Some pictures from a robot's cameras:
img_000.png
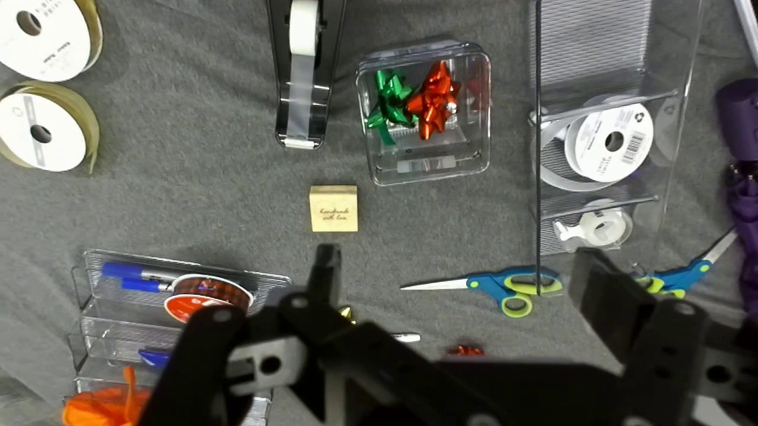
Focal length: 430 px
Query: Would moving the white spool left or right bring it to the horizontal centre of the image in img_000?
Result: left
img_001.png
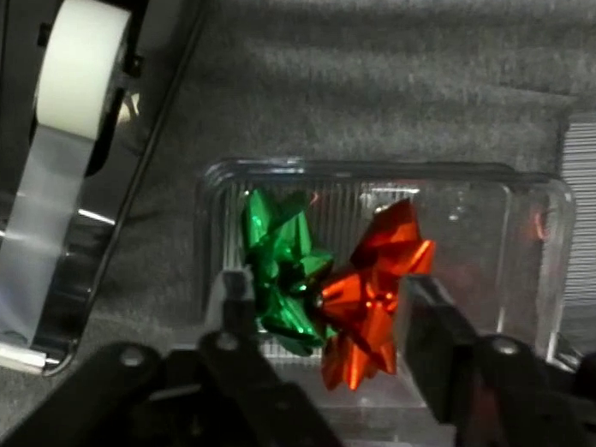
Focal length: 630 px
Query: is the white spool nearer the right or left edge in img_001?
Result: left
